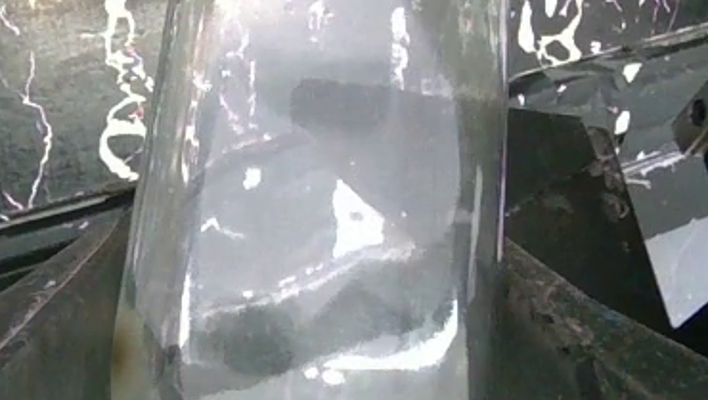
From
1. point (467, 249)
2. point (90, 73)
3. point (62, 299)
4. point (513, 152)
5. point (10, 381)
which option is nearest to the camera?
point (10, 381)

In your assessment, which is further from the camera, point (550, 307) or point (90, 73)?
point (90, 73)

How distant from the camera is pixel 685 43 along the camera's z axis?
460 mm

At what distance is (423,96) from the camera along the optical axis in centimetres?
12.1

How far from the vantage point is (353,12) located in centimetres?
12.0

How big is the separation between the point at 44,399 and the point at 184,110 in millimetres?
46

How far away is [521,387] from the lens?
3.96 inches

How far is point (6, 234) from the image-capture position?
330 mm

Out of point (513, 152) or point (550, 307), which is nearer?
point (550, 307)

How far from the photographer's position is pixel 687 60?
0.467 metres

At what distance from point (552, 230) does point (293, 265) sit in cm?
7.6

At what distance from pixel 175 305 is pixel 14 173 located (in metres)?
0.238

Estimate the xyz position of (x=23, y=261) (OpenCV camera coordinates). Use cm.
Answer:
(-13.6, 2.5, 33.8)

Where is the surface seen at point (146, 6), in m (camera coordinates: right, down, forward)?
(-0.081, -0.075, 0.314)

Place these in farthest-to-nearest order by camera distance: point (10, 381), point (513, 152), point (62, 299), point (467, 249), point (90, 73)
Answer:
point (90, 73), point (513, 152), point (467, 249), point (62, 299), point (10, 381)

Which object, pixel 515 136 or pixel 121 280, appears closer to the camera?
pixel 121 280

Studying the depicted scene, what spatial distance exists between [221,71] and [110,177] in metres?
0.237

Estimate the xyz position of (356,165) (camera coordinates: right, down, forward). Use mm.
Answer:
(0, -5, 117)

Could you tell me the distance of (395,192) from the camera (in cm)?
11.8

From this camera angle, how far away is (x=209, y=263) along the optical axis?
0.364 feet

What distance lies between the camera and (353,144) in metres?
0.117

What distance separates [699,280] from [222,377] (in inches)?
20.15

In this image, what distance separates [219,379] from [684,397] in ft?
0.196
